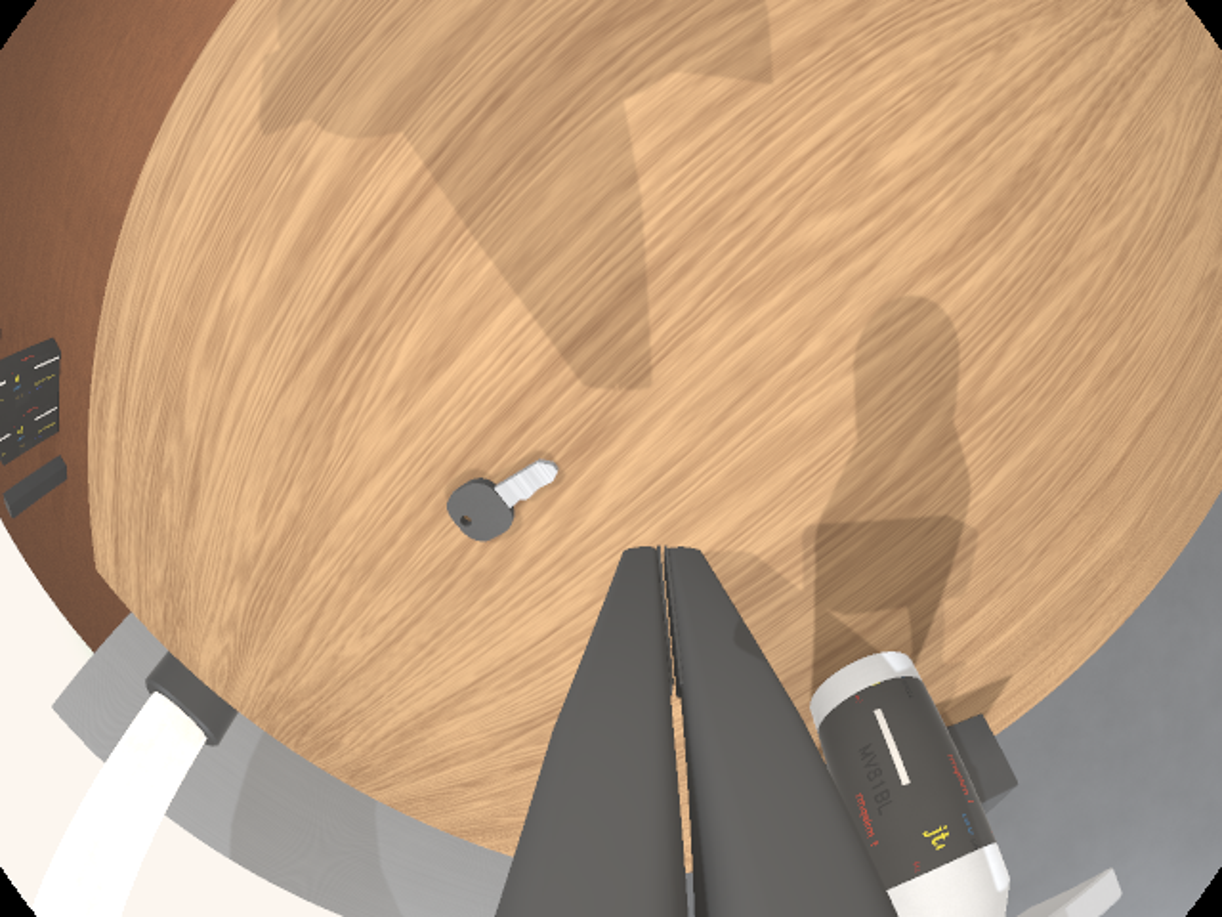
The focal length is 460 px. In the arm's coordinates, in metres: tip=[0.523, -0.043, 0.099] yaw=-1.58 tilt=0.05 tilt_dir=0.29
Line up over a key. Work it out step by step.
Key: at (495, 499)
Where the gripper would land: (654, 483)
Offset right in the image ≈ -0.046 m
Offset up in the image ≈ -0.005 m
Image right, in the arm's axes = (cos(yaw), sin(yaw)) = (cos(-1.58), sin(-1.58)) = (-0.009, -1.000)
Image up, in the arm's axes = (-sin(yaw), cos(yaw)) = (1.000, -0.009)
Move = offset right * image right + offset up * image up = -0.046 * (-0.009, -1.000) + (-0.005) * (1.000, -0.009) = (-0.005, 0.046) m
Goal = tip + move = (0.523, -0.043) + (-0.005, 0.046) = (0.518, 0.003) m
Length of the move = sqrt((-0.005)^2 + 0.046^2) = 0.046 m
Lined up before moving (within 0.02 m)? 0.046 >= 0.02, so no
